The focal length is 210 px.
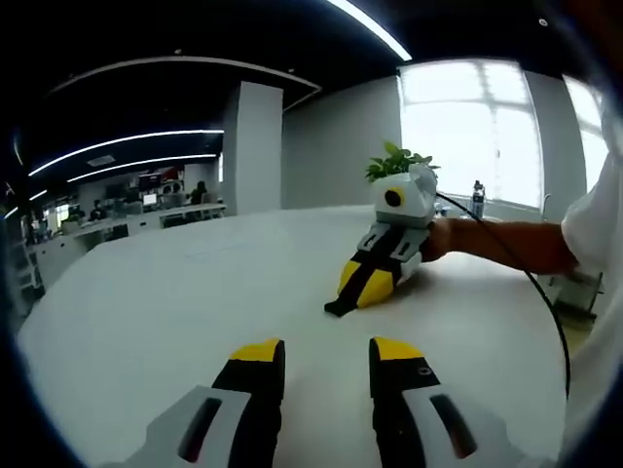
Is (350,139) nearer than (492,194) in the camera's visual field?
No

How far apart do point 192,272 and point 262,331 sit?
0.680 ft

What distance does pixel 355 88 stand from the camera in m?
2.356

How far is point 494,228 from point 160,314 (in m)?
0.473

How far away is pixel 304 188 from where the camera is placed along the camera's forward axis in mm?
3561

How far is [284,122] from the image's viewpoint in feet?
11.760

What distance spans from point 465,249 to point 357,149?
271.8 centimetres

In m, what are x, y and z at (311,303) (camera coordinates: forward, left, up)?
(0.226, 0.010, -0.066)

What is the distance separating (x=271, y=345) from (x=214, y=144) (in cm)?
614.7

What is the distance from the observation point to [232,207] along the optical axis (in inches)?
105.23

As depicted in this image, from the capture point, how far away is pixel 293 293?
249 mm

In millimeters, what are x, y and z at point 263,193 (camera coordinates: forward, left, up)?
(2748, 796, 718)

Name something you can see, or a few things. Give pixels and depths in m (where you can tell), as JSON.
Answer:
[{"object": "white table", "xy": [165, 292], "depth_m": 0.224}, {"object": "black cable", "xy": [547, 301]}, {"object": "potted plant", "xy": [397, 162], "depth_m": 0.834}]

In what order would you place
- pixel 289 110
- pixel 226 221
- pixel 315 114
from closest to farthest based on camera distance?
pixel 226 221, pixel 315 114, pixel 289 110

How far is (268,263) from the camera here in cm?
34.9

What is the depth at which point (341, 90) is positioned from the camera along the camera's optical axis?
8.279ft

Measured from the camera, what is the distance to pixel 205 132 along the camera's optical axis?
3.866m

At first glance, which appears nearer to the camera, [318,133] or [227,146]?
[227,146]
